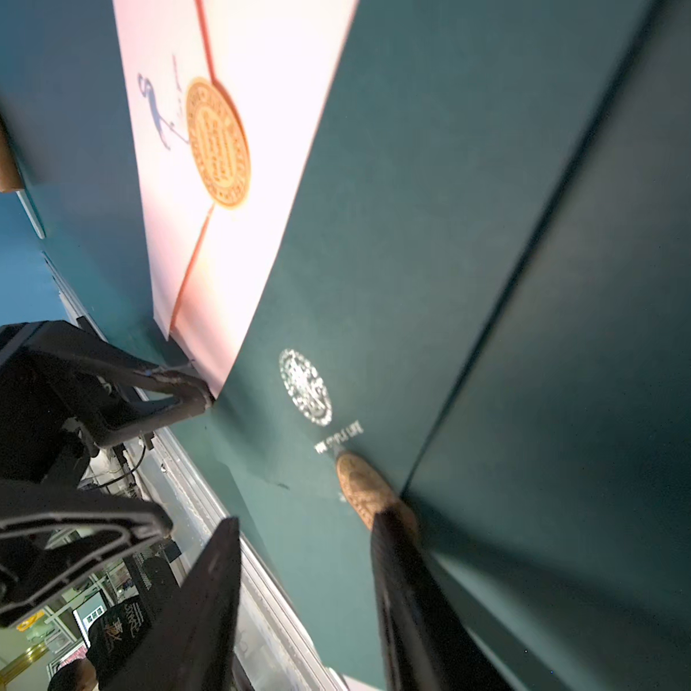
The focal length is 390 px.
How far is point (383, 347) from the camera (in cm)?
7.0
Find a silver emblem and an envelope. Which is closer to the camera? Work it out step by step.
Silver emblem: at (303, 382), depth ≈ 9.9 cm
Envelope: at (265, 49), depth ≈ 6.5 cm
Comparison: 6.5 < 9.9
Answer: envelope
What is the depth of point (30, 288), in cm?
66.4
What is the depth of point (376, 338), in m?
0.071
